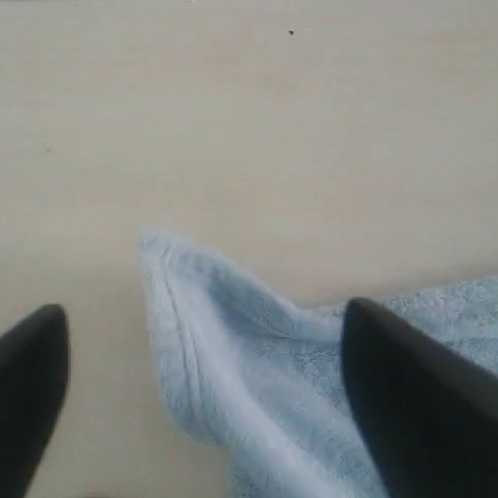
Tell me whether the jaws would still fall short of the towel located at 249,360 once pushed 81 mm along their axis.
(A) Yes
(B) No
A
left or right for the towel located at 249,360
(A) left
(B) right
B
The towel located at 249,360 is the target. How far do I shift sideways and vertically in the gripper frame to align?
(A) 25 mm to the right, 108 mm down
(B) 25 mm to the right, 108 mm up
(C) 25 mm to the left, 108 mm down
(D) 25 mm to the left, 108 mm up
A
